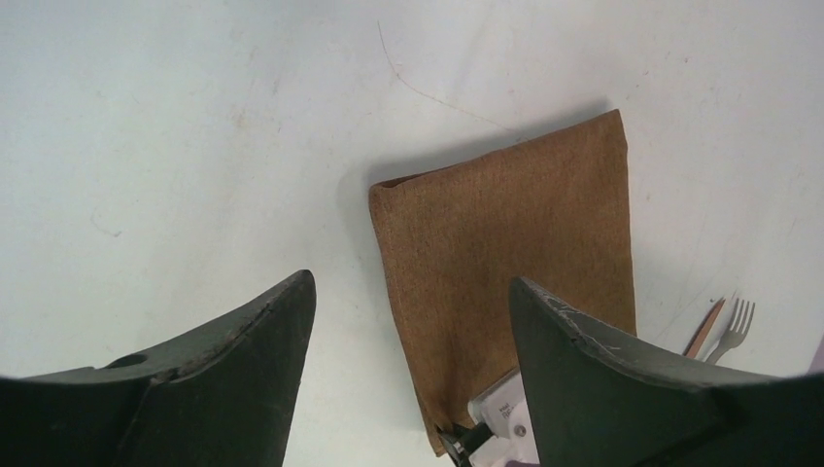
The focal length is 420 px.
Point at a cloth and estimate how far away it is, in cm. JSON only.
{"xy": [519, 213], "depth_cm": 34.2}
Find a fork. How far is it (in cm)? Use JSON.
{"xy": [737, 331], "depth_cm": 53.4}
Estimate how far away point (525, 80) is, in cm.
32.6
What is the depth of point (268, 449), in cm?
10.5
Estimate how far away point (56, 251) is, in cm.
21.9
